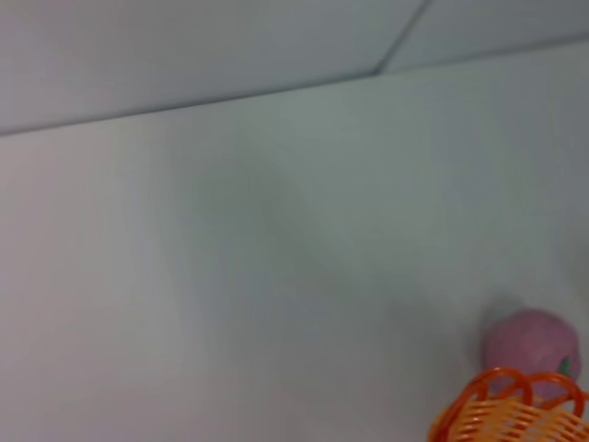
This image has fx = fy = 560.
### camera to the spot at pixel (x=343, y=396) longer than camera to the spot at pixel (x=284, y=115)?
No.

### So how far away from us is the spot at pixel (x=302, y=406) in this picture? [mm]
326

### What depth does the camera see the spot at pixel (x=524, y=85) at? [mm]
590

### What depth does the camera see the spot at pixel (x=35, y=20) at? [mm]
266

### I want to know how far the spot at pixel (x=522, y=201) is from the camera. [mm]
497

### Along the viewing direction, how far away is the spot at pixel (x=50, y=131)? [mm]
345

